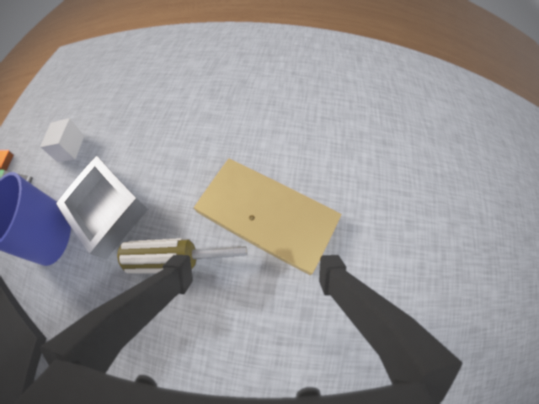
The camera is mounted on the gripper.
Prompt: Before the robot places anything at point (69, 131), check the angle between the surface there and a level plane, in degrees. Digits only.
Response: 89

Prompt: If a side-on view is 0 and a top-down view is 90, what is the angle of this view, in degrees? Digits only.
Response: 67

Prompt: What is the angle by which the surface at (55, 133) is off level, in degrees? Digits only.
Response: 0

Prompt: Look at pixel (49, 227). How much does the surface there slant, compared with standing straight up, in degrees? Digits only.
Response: 0

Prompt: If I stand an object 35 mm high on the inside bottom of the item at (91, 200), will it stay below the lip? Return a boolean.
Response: false

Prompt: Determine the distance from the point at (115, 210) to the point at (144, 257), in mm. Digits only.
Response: 70

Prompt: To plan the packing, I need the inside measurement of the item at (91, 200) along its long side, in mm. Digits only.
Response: 61

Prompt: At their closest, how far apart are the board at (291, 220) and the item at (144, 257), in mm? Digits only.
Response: 6

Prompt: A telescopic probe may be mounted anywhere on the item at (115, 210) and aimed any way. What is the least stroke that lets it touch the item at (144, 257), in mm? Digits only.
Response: 14

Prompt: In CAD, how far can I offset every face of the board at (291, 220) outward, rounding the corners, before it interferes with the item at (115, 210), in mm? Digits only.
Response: 49

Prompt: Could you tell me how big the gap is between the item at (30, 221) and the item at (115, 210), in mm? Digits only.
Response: 4

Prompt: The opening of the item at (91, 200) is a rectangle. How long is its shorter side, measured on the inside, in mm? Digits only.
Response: 50

